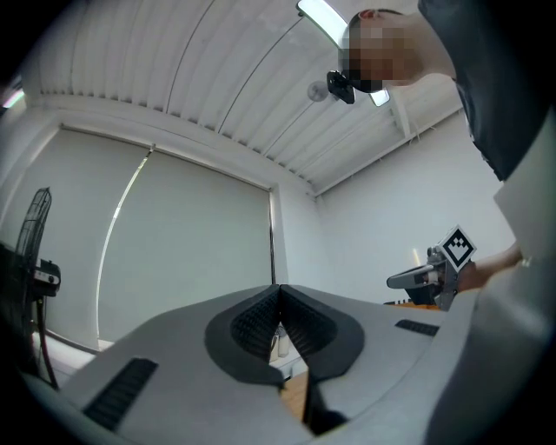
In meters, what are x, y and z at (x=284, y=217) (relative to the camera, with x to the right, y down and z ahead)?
(0.105, -0.074, 1.692)

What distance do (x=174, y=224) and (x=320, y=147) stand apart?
6.630 feet

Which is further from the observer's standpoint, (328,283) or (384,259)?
(328,283)

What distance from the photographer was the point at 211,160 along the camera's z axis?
4.542ft

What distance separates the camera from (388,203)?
151.5cm

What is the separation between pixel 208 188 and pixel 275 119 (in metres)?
1.110

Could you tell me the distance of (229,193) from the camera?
59.93 inches

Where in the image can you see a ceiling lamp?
(321, 18)

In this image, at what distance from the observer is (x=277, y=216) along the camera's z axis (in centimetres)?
173.8

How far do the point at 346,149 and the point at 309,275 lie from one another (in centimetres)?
190.6

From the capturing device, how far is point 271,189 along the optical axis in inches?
77.89

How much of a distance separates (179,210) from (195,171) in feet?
1.726

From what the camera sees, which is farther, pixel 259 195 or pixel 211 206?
pixel 259 195

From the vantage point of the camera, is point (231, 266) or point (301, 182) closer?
point (231, 266)

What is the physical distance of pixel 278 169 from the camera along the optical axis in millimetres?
1912

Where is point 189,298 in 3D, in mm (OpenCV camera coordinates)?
(-716, 624, 887)

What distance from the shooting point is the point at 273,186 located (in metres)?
1.954

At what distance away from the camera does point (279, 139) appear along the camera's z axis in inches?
60.98
